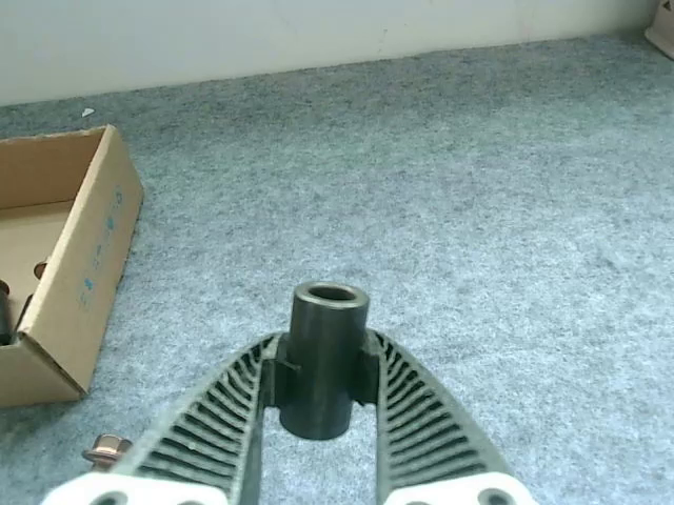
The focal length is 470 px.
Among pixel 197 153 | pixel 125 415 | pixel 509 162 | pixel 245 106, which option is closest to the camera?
pixel 125 415

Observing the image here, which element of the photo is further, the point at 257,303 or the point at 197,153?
the point at 197,153

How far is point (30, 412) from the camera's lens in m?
0.22

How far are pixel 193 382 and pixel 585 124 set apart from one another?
31.1 cm

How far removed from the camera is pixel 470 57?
420 millimetres

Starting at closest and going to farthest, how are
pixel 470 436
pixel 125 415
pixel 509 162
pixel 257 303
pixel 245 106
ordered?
1. pixel 470 436
2. pixel 125 415
3. pixel 257 303
4. pixel 509 162
5. pixel 245 106

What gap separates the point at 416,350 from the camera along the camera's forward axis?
0.23m

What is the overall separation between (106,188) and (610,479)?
0.28 metres

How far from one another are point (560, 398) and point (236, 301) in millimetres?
165

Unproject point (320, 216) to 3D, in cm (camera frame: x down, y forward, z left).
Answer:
(-2.3, 29.7, 1.8)

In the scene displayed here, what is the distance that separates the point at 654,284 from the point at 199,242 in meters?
0.25

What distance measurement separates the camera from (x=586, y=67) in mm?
396

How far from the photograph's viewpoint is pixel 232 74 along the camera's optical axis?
1.393 feet

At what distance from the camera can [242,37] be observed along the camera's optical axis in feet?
1.32

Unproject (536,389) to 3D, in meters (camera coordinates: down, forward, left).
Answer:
(0.061, 0.212, -0.083)

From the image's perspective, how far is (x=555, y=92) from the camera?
374 mm

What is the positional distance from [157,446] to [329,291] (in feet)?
0.19

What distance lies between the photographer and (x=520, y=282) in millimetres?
252

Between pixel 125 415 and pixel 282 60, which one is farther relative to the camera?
pixel 282 60

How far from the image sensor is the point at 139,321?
0.25 meters

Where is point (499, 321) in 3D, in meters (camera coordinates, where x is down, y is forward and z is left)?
(0.034, 0.237, -0.075)

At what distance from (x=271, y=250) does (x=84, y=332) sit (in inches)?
4.08
